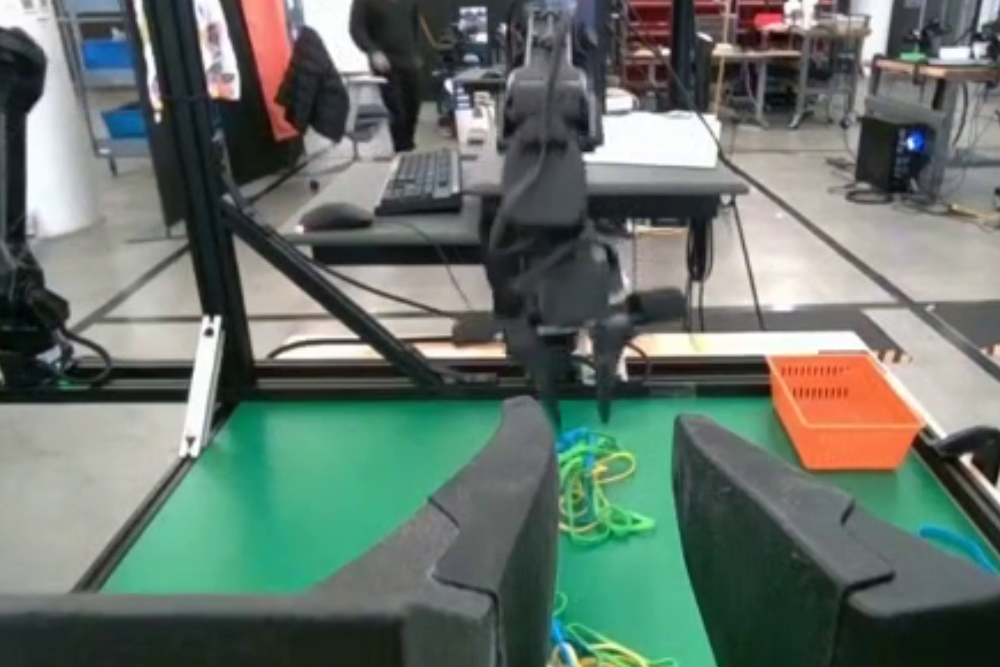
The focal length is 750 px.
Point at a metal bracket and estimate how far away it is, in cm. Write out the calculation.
Pixel: (212, 334)
Opposite edges: (191, 457), (215, 317)
Apparent span = √((215 − 191)² + (457 − 317)²) = 142 px
Actual span ≈ 14.7 cm
Distance from the camera = focal length × actual span / apparent span = 750 × 14.7 / 142 = 77.6 cm
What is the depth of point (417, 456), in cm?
73.2
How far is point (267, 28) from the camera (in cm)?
408.5
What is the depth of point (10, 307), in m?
0.772
